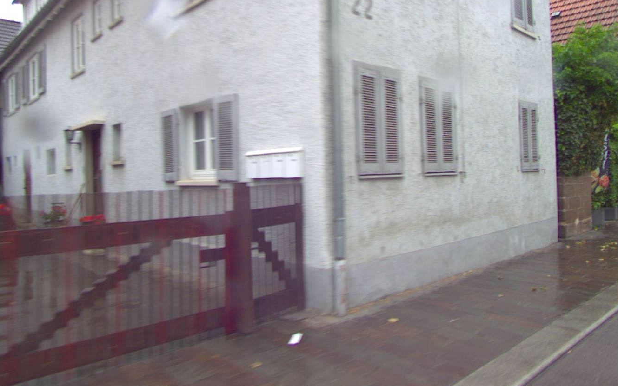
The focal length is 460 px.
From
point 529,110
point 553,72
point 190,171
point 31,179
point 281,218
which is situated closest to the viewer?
point 281,218

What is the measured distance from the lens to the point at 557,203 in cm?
986

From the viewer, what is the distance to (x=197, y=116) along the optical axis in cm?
691

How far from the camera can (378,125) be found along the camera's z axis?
540 centimetres

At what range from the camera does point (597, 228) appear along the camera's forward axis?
39.8 feet

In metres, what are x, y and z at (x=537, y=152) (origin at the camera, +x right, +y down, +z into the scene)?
(4.21, -0.74, 9.02)

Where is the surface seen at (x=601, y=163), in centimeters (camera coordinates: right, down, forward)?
(749, -77, 1275)

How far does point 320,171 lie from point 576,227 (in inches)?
334

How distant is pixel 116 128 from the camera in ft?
28.9

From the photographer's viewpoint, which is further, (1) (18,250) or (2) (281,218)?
(1) (18,250)

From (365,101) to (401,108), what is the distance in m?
0.72

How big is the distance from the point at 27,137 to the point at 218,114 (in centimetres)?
1092

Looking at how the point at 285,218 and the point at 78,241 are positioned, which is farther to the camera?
the point at 78,241

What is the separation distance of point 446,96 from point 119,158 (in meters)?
6.17

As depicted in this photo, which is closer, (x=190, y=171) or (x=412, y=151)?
(x=412, y=151)

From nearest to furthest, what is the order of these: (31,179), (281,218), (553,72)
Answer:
1. (281,218)
2. (553,72)
3. (31,179)

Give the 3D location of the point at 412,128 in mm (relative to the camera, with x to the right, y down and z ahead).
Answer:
(1289, -785, 5928)

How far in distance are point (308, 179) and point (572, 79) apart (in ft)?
26.3

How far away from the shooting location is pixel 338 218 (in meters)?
4.83

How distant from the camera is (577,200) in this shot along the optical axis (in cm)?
1102

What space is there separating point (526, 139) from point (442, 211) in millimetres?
3310

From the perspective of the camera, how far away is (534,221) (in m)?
8.84

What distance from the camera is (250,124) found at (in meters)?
5.62
